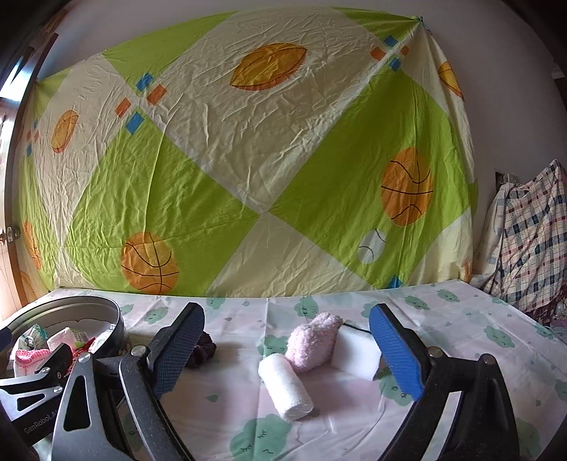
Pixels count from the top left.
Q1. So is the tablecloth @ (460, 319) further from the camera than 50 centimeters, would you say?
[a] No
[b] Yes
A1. [a]

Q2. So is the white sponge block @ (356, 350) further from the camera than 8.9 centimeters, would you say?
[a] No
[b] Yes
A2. [b]

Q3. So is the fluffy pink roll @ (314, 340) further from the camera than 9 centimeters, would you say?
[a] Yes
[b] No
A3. [a]

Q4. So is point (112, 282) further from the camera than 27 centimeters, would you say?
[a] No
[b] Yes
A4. [b]

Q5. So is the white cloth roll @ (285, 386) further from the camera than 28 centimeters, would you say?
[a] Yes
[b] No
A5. [b]

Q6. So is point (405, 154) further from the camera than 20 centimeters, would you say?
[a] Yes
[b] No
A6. [a]

